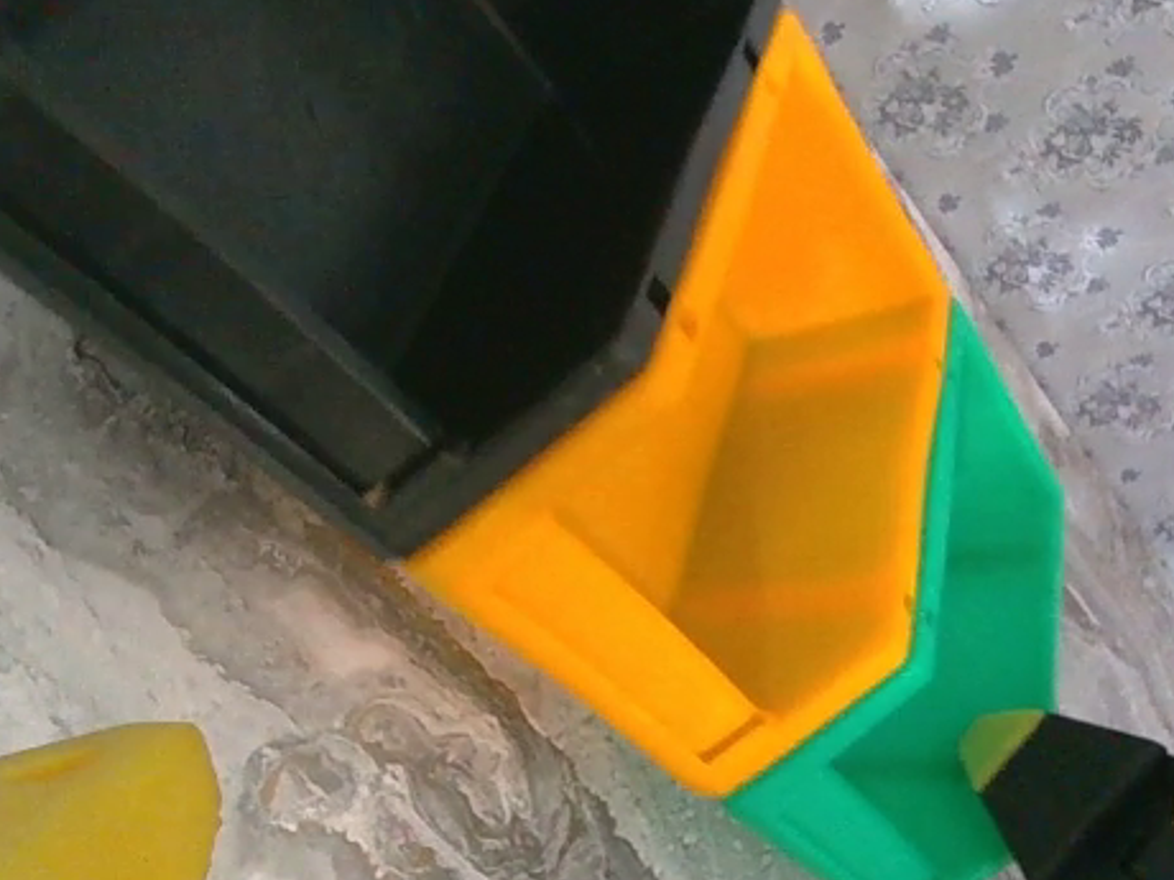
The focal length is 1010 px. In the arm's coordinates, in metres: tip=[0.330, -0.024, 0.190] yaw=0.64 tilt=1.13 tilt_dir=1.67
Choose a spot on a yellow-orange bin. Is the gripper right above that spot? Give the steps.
Yellow-orange bin: at (703, 562)
Spot straight below the gripper: (74, 829)
Error right in the picture ≈ 0.161 m
Error up in the picture ≈ 0.085 m
Picture right, in the arm's axes = (cos(yaw), sin(yaw)) = (cos(0.64), sin(0.64)) = (0.802, 0.597)
Picture up, in the arm's axes = (-sin(yaw), cos(yaw)) = (-0.597, 0.802)
Move = error right * picture right + error up * picture up = 0.161 * (0.802, 0.597) + 0.085 * (-0.597, 0.802) = (0.078, 0.164) m
Goal = tip + move = (0.330, -0.024) + (0.078, 0.164) = (0.408, 0.140) m
Distance to move = sqrt(0.078^2 + 0.164^2) = 0.182 m
Lined up (within 0.02 m)? 0.182 >= 0.02, so no
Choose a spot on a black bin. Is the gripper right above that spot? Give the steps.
Black bin: at (340, 95)
Spot straight below the gripper: (74, 829)
Error right in the picture ≈ 0.010 m
Error up in the picture ≈ 0.176 m
Picture right, in the arm's axes = (cos(yaw), sin(yaw)) = (cos(0.64), sin(0.64)) = (0.802, 0.597)
Picture up, in the arm's axes = (-sin(yaw), cos(yaw)) = (-0.597, 0.802)
Move = error right * picture right + error up * picture up = 0.010 * (0.802, 0.597) + 0.176 * (-0.597, 0.802) = (-0.097, 0.147) m
Goal = tip + move = (0.330, -0.024) + (-0.097, 0.147) = (0.233, 0.123) m
Distance to move = sqrt((-0.097)^2 + 0.147^2) = 0.176 m
Lined up (within 0.02 m)? 0.176 >= 0.02, so no
